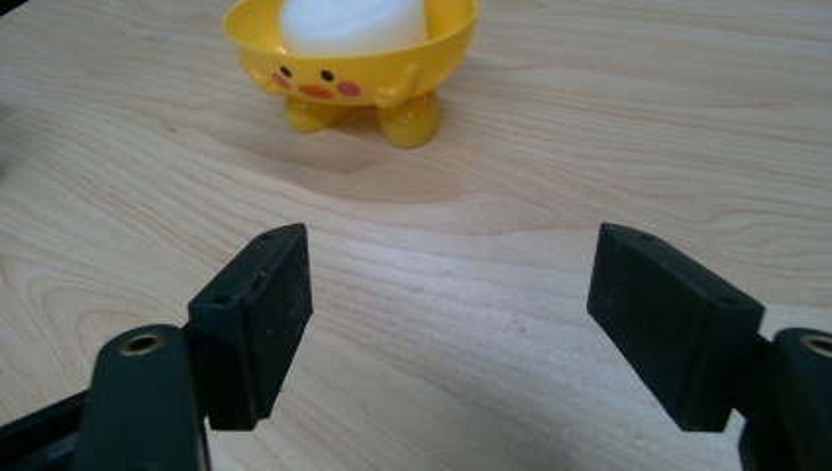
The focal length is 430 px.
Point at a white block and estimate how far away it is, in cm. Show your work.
Location: (328, 26)
Edges: (281, 27), (424, 27)
Size in pixels = 424 − 281 = 143 px
True size ≈ 6.2 cm
Distance from the camera = focal length × true size / size in pixels = 430 × 6.2 / 143 = 18.6 cm
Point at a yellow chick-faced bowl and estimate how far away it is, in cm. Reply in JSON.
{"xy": [389, 79], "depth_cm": 17.5}
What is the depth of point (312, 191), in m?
0.208
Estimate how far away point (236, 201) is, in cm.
21.2
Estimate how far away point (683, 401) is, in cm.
7.2
